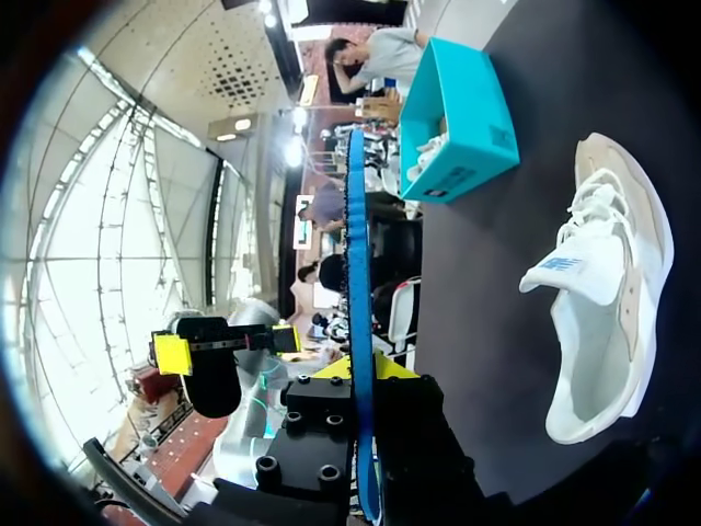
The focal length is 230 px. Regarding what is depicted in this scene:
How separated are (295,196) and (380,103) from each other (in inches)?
141.14

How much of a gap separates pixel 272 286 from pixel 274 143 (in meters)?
4.469

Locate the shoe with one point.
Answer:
[604, 284]

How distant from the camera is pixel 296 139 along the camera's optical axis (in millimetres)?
5511

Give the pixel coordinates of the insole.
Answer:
(355,253)

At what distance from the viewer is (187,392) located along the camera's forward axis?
0.159 metres

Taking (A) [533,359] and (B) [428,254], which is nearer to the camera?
(A) [533,359]

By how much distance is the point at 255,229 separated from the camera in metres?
6.379

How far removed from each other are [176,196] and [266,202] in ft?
8.982

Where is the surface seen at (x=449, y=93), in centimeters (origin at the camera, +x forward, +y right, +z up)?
(28.1, 13.9, 29.1)

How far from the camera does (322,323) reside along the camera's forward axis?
3210 mm

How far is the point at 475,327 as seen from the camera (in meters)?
0.461

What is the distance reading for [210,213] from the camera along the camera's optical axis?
546.3cm

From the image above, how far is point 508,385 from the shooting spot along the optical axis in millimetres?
311

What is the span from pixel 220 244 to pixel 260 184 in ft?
6.970

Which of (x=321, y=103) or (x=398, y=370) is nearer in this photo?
(x=398, y=370)

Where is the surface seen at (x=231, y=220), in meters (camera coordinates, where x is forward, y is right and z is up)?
(5.994, -4.034, 1.464)

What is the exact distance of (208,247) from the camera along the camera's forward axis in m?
5.445

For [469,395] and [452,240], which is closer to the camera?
[469,395]
